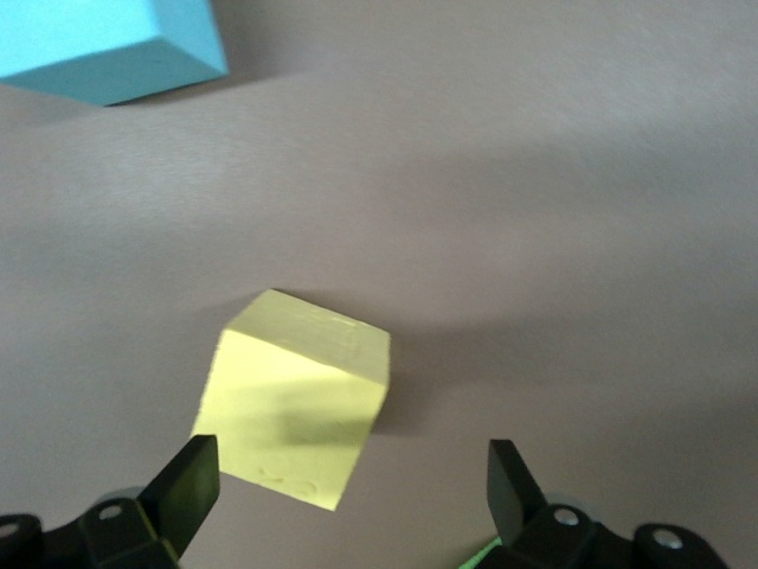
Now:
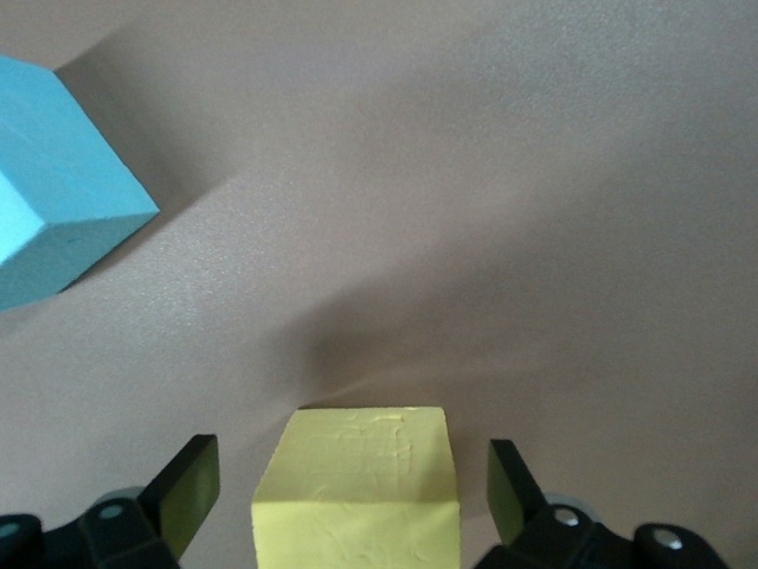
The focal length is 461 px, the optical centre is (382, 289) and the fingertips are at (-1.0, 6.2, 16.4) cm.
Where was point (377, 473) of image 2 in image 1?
[328, 349]
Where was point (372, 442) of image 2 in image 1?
[328, 331]
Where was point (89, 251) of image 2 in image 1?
[157, 80]
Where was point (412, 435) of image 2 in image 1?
[361, 339]
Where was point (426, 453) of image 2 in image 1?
[369, 353]
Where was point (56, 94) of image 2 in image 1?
out of view
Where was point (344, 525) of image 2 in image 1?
[292, 373]
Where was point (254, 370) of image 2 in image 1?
[248, 242]
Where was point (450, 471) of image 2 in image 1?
[384, 369]
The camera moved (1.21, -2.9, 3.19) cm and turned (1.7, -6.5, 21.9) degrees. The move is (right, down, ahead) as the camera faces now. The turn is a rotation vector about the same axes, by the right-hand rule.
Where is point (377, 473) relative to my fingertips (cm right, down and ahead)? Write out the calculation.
Match in image 1: (328, 349)
Lens distortion: small
With the camera's turn undone = (328, 349) rotated by (-1.7, 6.5, -21.9) degrees = (408, 368)
Disparity in y = 368 - 473 = -105 px
Pixels from centre = 368 - 289 = 79 px
Depth = (focal length * move down - pixels from centre * move ahead) / disparity = (461 * (-2.9) - 79 * 3.19) / (-105) = (-1336.9 - 252.01) / (-105) = -1588.91 / (-105) = 15.1 cm
Right of the camera = (x - centre x) * depth / focal length = (377 - 382) * 15.1 / 461 = -0.2 cm
Down from the camera = (y - centre y) * depth / focal length = (473 - 289) * 15.1 / 461 = 6.0 cm
From the fingertips = (right, down, depth) - fingertips = (-0.2, 6.0, 15.1) - (-1.0, 6.2, 16.4) = (0.8, -0.2, -1.3) cm
If I closed now, would that point be between the fingertips? yes
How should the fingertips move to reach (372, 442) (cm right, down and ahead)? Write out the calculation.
Match in image 1: (328, 331)
Lens distortion: small
With the camera's turn undone = (328, 331) rotated by (-1.7, 6.5, -21.9) degrees = (401, 352)
Disparity in y = 352 - 442 = -90 px
Pixels from centre = 352 - 289 = 63 px
Depth = (focal length * move down - pixels from centre * move ahead) / disparity = (461 * (-2.9) - 63 * 3.19) / (-90) = (-1336.9 - 200.97) / (-90) = -1537.87 / (-90) = 17.1 cm
Right of the camera = (x - centre x) * depth / focal length = (372 - 382) * 17.1 / 461 = -0.4 cm
Down from the camera = (y - centre y) * depth / focal length = (442 - 289) * 17.1 / 461 = 5.7 cm
From the fingertips = (right, down, depth) - fingertips = (-0.4, 5.7, 17.1) - (-1.0, 6.2, 16.4) = (0.6, -0.5, 0.7) cm
If I closed now, would that point be between the fingertips? maybe
